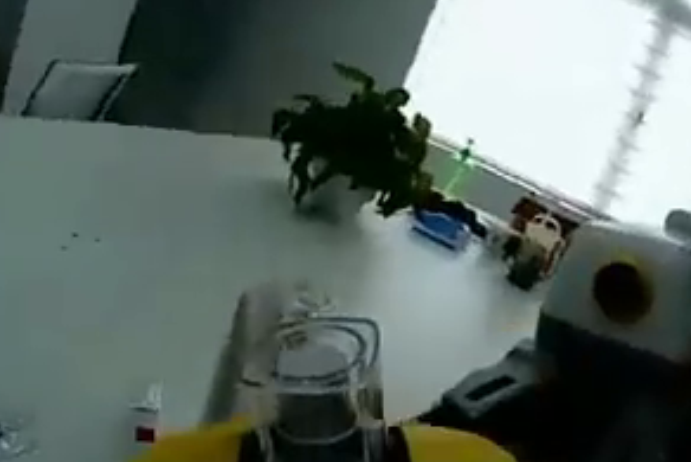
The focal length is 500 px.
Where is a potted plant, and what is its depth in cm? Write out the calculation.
Location: (351, 152)
Edge pixels: (278, 139), (427, 139)
Span in the image = 427 - 278 = 149 px
Actual span ≈ 34.9 cm
Distance from the camera = focal length × actual span / span in the image = 500 × 34.9 / 149 = 117.1 cm
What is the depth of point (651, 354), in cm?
16.1
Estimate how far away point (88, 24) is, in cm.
272.0
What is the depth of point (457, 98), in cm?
255.5
